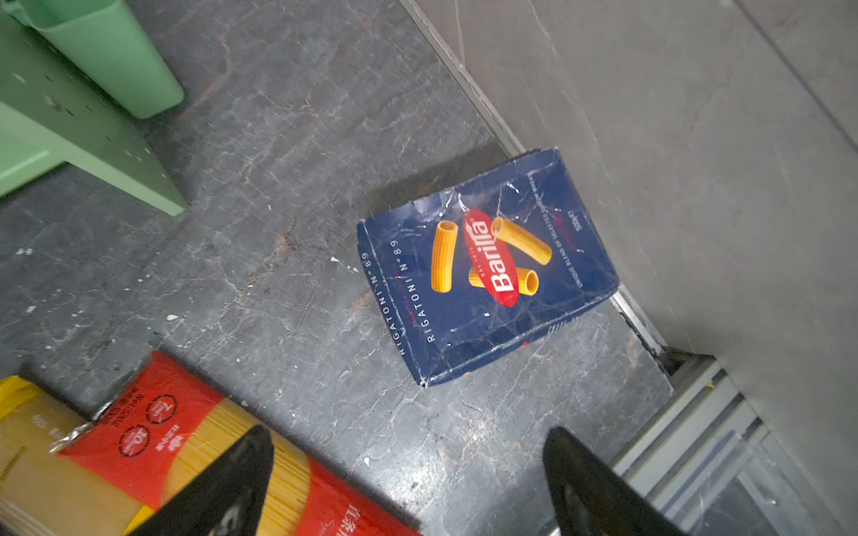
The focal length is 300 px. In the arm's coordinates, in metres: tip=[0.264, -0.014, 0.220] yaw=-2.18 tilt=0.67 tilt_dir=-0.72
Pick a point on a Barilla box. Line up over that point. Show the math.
Barilla box: at (487, 270)
Where the gripper would land: (388, 365)
Offset right in the picture ≈ 0.085 m
Offset up in the picture ≈ 0.081 m
Picture right, in the arm's axes = (cos(yaw), sin(yaw)) = (cos(-2.18), sin(-2.18)) = (-0.572, -0.820)
Picture up, in the arm's axes = (-sin(yaw), cos(yaw)) = (0.820, -0.572)
Move = offset right × picture right + offset up × picture up = 0.085 × (-0.572, -0.820) + 0.081 × (0.820, -0.572) = (0.018, -0.116) m
Target = tip + move = (0.264, -0.014) + (0.018, -0.116) = (0.282, -0.130) m
Length of the move = √(0.018² + (-0.116)²) = 0.117 m
Lined up to begin with (within 0.02 m)? 0.117 ≥ 0.02, so no
